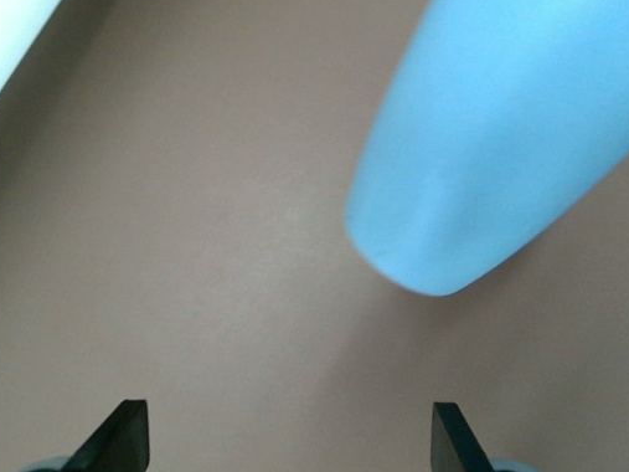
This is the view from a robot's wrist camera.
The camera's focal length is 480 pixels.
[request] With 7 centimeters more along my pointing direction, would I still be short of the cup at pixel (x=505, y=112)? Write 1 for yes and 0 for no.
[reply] 0
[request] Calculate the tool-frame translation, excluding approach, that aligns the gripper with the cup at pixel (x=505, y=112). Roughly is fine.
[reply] Go 8 centimeters to the right and 11 centimeters up.
